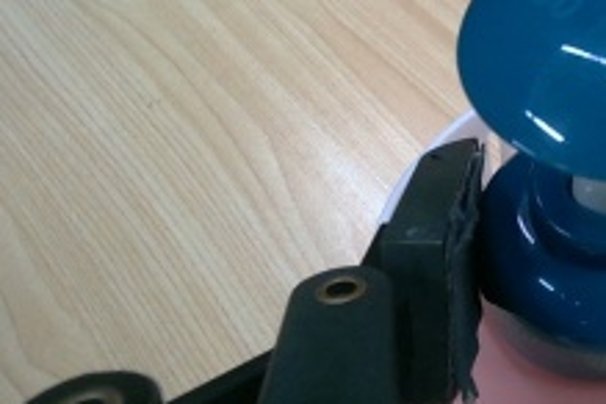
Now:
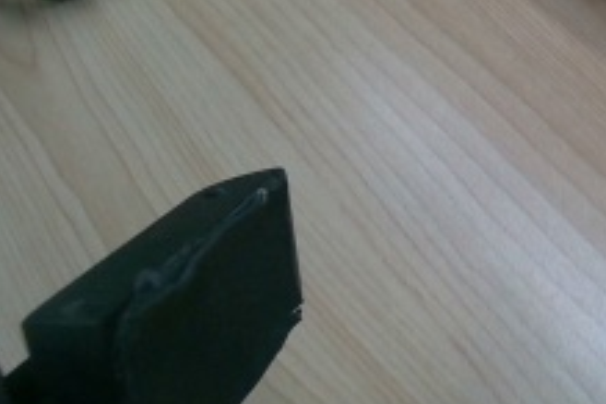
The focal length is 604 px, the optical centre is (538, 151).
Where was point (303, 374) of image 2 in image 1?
out of view
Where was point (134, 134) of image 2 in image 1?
out of view
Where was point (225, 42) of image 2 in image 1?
out of view
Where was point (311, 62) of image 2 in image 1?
out of view
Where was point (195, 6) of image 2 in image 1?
out of view
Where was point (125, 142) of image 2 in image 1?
out of view
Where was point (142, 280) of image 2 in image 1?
on the gripper
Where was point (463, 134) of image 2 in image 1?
out of view
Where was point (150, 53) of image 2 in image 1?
out of view
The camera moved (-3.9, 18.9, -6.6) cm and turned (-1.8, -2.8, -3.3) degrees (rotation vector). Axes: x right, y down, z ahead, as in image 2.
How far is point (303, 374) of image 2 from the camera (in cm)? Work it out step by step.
In image 1: out of view, so can't triangulate
Depth: about 17.8 cm
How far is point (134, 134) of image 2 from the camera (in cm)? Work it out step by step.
In image 1: out of view, so can't triangulate
Depth: about 21.9 cm
